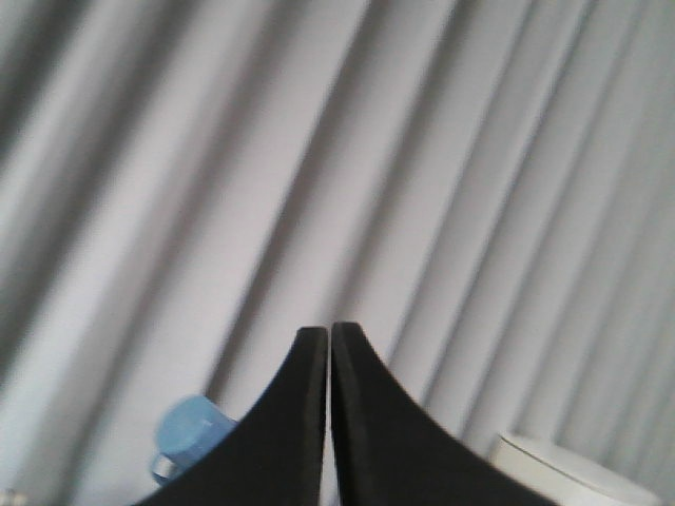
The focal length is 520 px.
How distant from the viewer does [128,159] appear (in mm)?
600

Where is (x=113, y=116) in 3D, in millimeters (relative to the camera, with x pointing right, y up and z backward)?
(-260, 131, -604)

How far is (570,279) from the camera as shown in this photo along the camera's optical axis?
0.959m

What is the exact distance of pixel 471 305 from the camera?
89.9 cm

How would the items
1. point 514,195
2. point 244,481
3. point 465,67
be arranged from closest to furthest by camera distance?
point 244,481
point 465,67
point 514,195

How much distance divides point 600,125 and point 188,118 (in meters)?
0.723

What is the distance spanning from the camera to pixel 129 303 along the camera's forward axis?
0.643 meters

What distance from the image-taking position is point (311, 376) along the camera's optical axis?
0.090 m

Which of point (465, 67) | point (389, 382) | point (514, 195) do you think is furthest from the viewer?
point (514, 195)

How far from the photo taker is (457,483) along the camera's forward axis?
0.062 metres

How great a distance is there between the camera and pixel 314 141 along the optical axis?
0.725m

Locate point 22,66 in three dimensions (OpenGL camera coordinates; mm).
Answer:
(-337, 174, -557)

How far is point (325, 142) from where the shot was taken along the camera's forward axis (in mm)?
730

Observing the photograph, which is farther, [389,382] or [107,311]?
[107,311]

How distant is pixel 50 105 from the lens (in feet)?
1.805

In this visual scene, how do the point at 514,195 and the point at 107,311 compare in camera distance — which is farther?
the point at 514,195

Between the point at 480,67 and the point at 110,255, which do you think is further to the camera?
the point at 480,67

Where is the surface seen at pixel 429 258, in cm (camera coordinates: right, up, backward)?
(14.9, -4.8, -83.8)

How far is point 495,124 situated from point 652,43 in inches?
14.73

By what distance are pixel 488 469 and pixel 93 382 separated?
68.0 cm

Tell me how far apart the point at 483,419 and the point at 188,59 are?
0.767 m

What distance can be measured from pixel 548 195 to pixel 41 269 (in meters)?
0.787

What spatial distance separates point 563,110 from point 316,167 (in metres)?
0.471
